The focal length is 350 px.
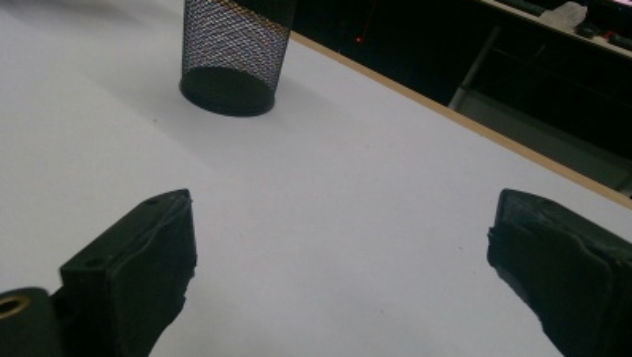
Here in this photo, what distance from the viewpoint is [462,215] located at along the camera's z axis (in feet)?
0.86

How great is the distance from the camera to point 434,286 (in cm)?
19.7

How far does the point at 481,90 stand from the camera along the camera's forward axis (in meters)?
1.58

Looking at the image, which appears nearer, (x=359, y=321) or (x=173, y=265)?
(x=173, y=265)

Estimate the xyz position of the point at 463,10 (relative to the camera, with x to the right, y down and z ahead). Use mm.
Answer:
(449, -512, 1055)

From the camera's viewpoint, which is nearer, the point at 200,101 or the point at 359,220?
the point at 359,220

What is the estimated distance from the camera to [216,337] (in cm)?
14.2

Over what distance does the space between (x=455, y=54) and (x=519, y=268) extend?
1.66 meters

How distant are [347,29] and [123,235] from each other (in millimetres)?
1952

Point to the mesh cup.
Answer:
[233, 51]

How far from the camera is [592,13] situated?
1277 millimetres

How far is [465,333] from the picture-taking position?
0.581 feet

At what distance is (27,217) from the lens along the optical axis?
0.532ft

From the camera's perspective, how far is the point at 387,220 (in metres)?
0.23

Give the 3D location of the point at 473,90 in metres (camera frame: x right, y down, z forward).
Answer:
(0.708, -0.399, 1.565)

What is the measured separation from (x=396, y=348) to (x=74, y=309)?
14.2 centimetres

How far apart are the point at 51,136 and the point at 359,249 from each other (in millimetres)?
198
